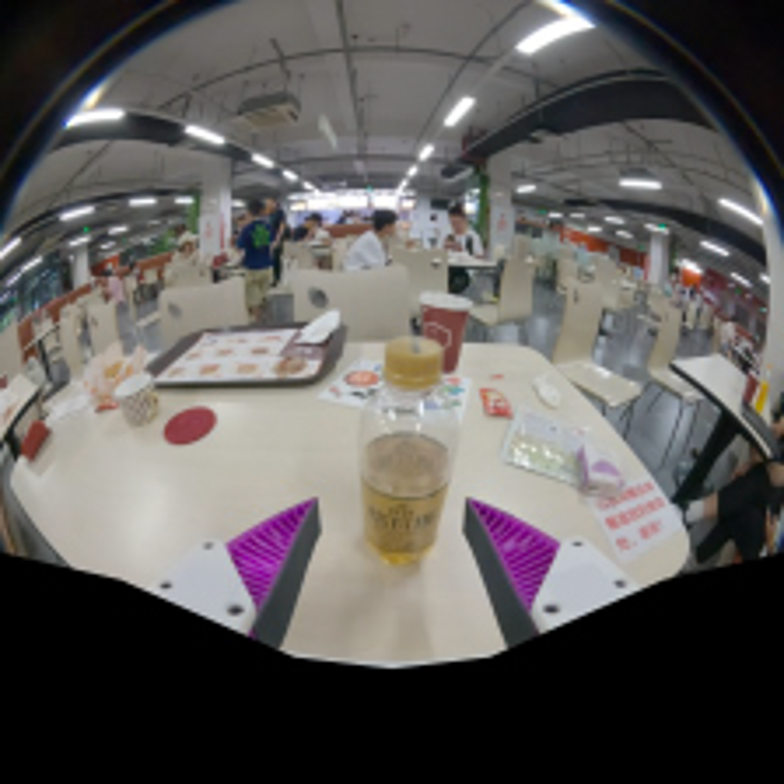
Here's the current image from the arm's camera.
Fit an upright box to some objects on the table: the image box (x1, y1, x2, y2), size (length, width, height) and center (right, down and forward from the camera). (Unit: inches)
1. plastic bottle: [360, 336, 458, 564], [1.9, 1.6, 7.1], [0.4, 2.5, 7.3] in

